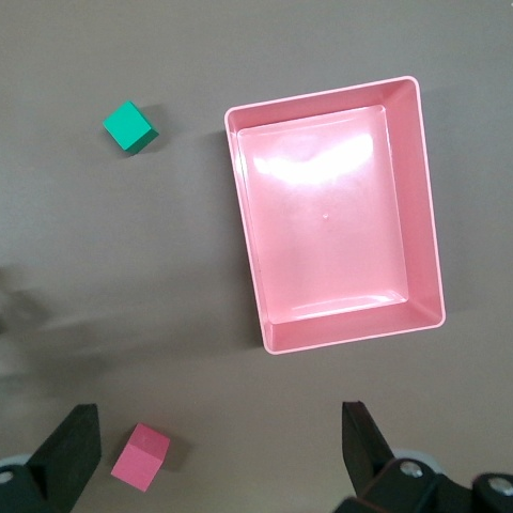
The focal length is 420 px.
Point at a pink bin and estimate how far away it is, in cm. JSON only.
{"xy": [329, 162], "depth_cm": 60.8}
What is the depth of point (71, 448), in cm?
12.5
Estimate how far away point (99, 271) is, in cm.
63.9
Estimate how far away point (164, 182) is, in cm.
61.8
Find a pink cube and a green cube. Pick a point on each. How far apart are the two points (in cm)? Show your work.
Pink cube: pixel (137, 465), depth ≈ 61.9 cm
Green cube: pixel (130, 128), depth ≈ 56.3 cm
Gap across the image ≈ 48.9 cm
Depth gap = 61.9 − 56.3 = 5.6 cm
Straight-line distance = √(gap across the image² + depth gap²) = √(48.9² + 5.6²) = 49.2 cm
